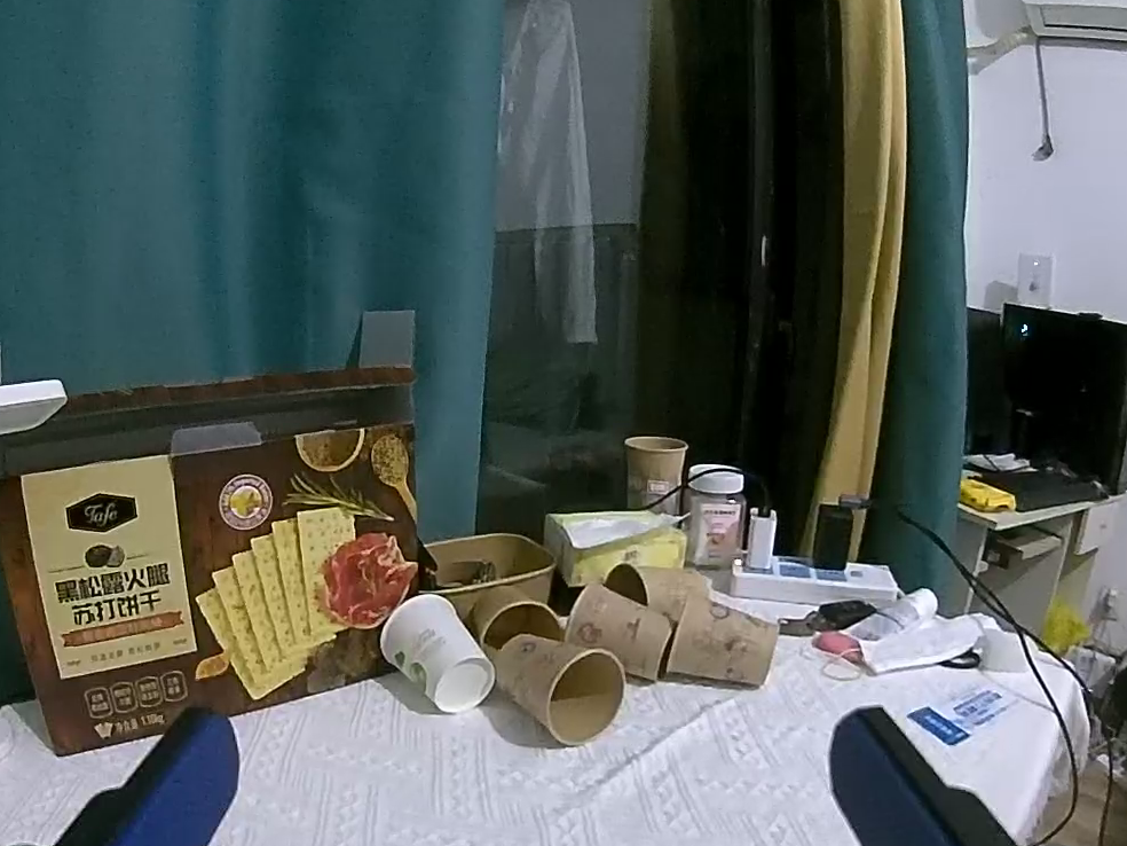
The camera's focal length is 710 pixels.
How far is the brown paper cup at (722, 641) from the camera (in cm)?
59.6
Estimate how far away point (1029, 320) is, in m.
1.57
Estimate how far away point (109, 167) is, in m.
0.44
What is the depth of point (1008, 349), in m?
1.62
